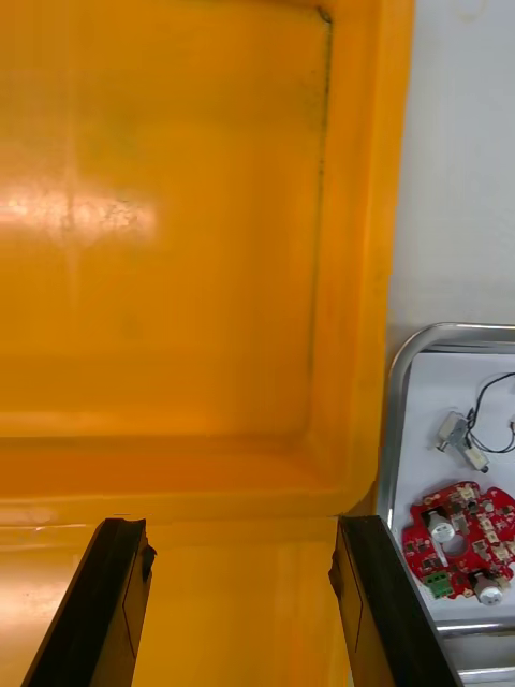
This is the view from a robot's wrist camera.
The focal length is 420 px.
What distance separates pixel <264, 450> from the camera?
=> Roughly 26.8 centimeters from the viewpoint.
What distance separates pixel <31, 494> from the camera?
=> Roughly 20.9 centimeters from the viewpoint.
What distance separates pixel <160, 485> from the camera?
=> Roughly 22.2 centimeters from the viewpoint.
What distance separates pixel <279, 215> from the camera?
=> Roughly 26.5 centimeters from the viewpoint.
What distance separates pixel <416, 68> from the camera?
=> Roughly 26.3 centimeters from the viewpoint.
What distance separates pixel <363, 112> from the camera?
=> Roughly 21.4 centimeters from the viewpoint.
